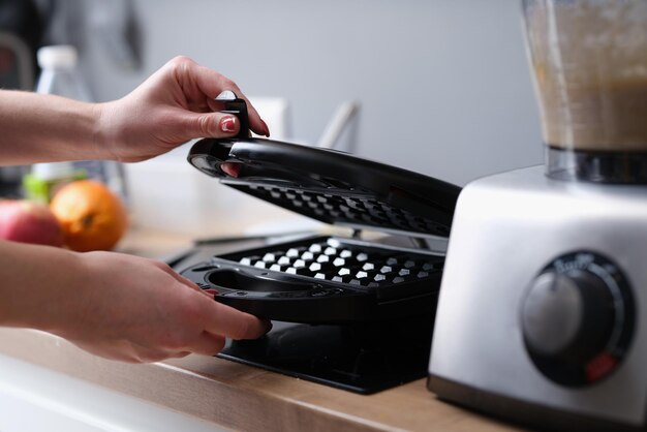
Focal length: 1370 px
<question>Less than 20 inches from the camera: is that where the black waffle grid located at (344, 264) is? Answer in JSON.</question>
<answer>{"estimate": false}</answer>
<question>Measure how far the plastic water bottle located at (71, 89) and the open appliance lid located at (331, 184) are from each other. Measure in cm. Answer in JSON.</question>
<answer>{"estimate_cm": 78}</answer>
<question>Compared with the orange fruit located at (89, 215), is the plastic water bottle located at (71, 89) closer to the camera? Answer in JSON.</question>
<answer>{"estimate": false}</answer>
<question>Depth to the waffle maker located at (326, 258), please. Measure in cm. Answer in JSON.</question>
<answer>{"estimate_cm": 112}</answer>
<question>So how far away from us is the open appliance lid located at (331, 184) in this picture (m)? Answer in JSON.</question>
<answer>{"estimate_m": 1.02}</answer>
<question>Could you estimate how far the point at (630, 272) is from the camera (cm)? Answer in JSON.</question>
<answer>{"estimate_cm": 86}</answer>
